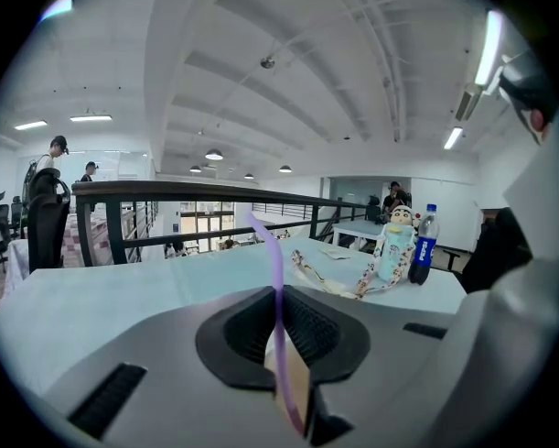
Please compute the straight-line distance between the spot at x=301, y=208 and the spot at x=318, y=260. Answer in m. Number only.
6.23

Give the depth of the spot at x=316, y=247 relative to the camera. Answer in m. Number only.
0.67

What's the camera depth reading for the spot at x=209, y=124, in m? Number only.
3.78

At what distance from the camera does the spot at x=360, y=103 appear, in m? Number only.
2.50

